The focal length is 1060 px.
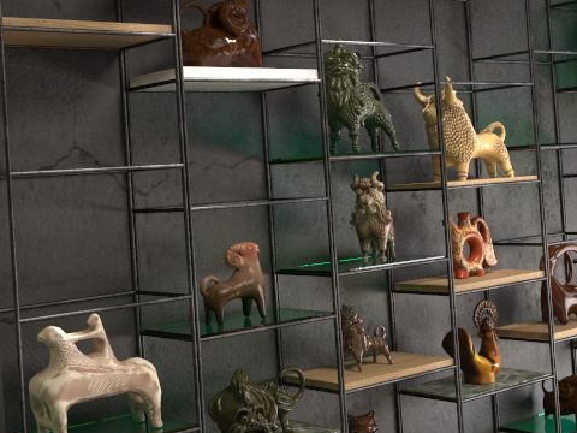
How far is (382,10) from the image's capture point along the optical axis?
11.8 feet

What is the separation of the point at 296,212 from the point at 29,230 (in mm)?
917

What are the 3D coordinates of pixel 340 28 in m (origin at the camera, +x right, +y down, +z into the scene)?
(0.17, -0.62, 3.47)

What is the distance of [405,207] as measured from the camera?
144 inches

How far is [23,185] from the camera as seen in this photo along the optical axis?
2.72 meters

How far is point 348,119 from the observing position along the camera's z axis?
3.21m

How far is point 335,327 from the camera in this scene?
306 cm

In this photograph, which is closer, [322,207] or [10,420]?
[10,420]

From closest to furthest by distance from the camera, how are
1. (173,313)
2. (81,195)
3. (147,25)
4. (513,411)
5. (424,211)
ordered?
(147,25) < (81,195) < (173,313) < (424,211) < (513,411)

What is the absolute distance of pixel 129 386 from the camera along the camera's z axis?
268 cm

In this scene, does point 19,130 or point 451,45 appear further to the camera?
point 451,45

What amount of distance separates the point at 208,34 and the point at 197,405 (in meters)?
0.99

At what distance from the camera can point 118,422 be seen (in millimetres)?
2812

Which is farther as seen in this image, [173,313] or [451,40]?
[451,40]

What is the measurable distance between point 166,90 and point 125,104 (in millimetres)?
144

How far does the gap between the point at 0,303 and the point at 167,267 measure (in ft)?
1.69

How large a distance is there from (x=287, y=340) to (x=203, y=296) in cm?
48

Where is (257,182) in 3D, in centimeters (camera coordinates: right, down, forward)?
(-9, -10, 323)

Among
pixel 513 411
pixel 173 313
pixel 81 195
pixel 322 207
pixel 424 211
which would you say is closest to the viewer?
pixel 81 195

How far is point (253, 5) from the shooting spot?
127 inches

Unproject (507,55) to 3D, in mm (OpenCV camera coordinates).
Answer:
(777, -570, 3772)

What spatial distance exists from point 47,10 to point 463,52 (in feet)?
5.52

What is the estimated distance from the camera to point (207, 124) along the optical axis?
10.2ft
